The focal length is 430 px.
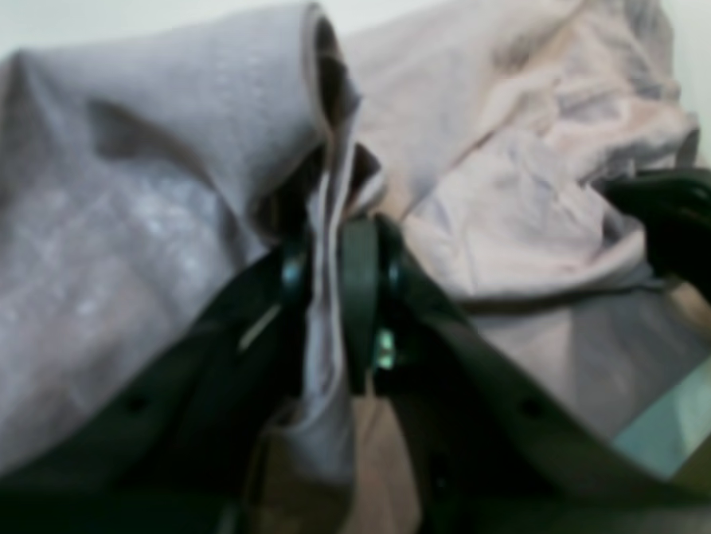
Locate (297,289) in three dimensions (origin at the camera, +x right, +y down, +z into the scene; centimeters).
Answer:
(-1.3, 0.5, 9.4)

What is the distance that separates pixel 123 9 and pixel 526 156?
0.519 ft

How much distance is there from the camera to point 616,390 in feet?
0.648

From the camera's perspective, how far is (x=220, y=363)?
0.230 ft

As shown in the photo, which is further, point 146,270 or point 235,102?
point 146,270

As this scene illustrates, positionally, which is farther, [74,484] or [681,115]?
[681,115]

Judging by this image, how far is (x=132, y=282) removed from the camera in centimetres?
12.4

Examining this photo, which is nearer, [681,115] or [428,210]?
[428,210]

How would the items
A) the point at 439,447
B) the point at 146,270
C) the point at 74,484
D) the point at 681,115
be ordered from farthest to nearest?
the point at 681,115 > the point at 146,270 > the point at 439,447 > the point at 74,484

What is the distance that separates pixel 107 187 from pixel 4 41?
2.23 inches

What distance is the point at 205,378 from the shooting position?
2.62 inches

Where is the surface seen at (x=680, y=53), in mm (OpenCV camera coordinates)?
(198, -130, 272)

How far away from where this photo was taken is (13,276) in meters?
0.115

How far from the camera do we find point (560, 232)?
0.601 feet

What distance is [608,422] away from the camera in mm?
194

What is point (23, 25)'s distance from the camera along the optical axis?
0.422 ft

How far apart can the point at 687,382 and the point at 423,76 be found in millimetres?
197

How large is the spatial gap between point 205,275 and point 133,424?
0.074 m

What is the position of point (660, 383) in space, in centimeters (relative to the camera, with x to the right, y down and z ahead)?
(14.3, 5.5, 20.9)

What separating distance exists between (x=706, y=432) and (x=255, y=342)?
25.1cm

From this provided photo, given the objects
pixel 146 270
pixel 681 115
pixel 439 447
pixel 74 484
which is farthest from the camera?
pixel 681 115

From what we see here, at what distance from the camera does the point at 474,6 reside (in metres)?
0.200
